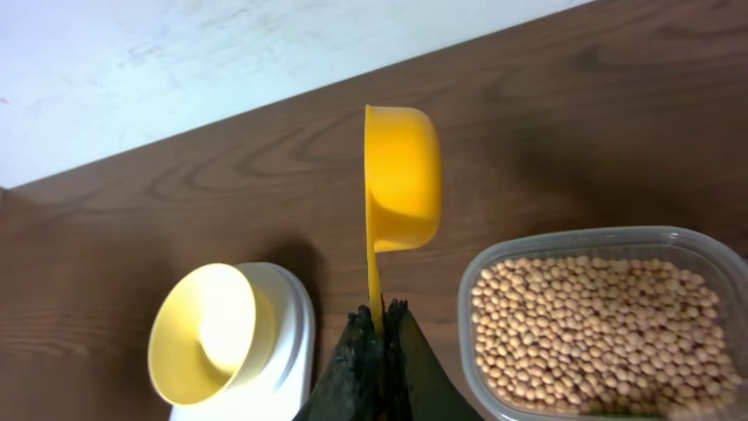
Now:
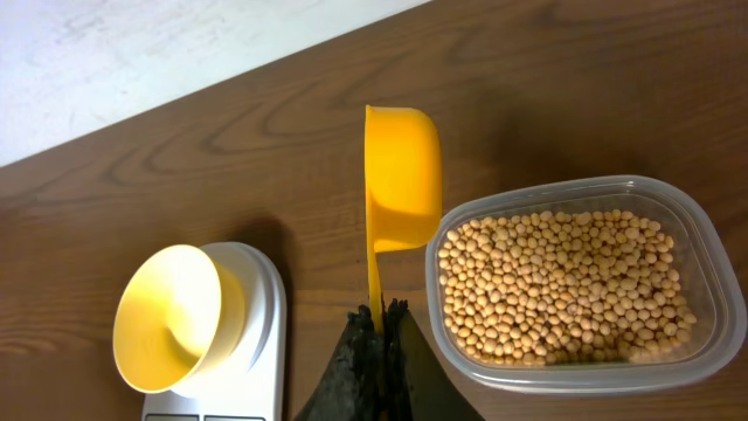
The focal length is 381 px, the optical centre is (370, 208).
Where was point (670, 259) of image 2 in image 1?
[713, 314]
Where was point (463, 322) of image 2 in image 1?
[494, 362]
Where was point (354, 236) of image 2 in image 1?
[385, 265]
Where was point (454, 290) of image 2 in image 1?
[486, 329]
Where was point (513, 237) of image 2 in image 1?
[548, 280]
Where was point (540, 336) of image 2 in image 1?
[574, 383]
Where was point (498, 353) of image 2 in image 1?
[529, 397]
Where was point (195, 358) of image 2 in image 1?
[226, 376]
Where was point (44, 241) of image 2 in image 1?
[87, 247]
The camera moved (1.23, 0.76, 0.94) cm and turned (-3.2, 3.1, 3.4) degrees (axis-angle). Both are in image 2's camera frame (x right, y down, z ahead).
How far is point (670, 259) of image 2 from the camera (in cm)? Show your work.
Same point in image 1: (713, 314)
Lens distortion: small
With the camera's turn undone = (713, 314) rotated by (3.2, -3.1, -3.4) degrees = (678, 269)
Parallax in y = 269 − 259 = 10 px
Pixels from centre = 269 − 208 = 61 px
Depth = (focal length × move down − pixels from centre × move ahead) ÷ parallax = (381 × 0.76 − 61 × 0.94) ÷ 10 = (289.56 − 57.34) ÷ 10 = 232.22 ÷ 10 = 23.2 cm
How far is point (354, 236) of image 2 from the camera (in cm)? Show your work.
Same point in image 1: (385, 265)
Lens distortion: small
With the camera's turn undone = (385, 265) rotated by (3.2, -3.1, -3.4) degrees = (367, 243)
Parallax in x = 367 − 354 = 13 px
Pixels from centre = 367 − 370 = -3 px
Depth = (focal length × move right − pixels from centre × move ahead) ÷ parallax = (381 × 1.23 − (-3) × 0.94) ÷ 13 = (468.63 − (-2.82)) ÷ 13 = 471.45 ÷ 13 = 36.3 cm
